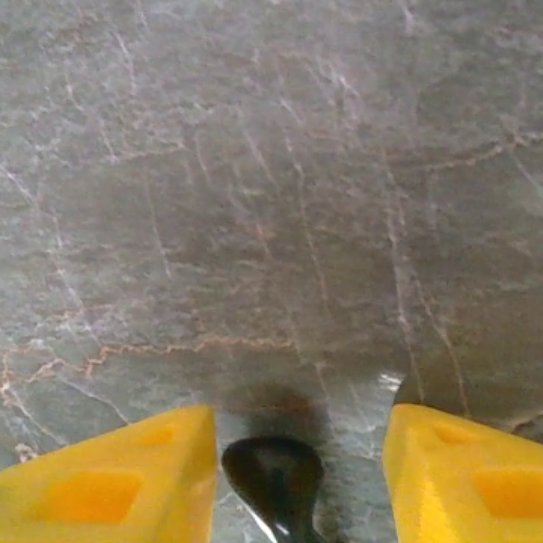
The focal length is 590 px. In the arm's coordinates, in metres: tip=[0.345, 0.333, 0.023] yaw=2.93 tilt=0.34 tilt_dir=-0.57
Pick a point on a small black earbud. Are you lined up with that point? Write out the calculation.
Small black earbud: pixel (282, 484)
Going straight down, the gripper lands at: (311, 420)
Offset right in the image ~ -0.002 m
Offset up in the image ~ -0.009 m
Image right, in the arm's axes = (cos(yaw), sin(yaw)) = (cos(2.93), sin(2.93)) = (-0.978, 0.210)
Image up, in the arm's axes = (-sin(yaw), cos(yaw)) = (-0.210, -0.978)
Move = offset right * image right + offset up * image up = -0.002 * (-0.978, 0.210) + (-0.009) * (-0.210, -0.978) = (0.004, 0.008) m
New position = tip + move = (0.345, 0.333) + (0.004, 0.008) = (0.349, 0.341) m
Length of the move = sqrt(0.004**2 + 0.008**2) = 0.009 m
Lined up (within 0.02 m)? 0.009 < 0.02, so yes
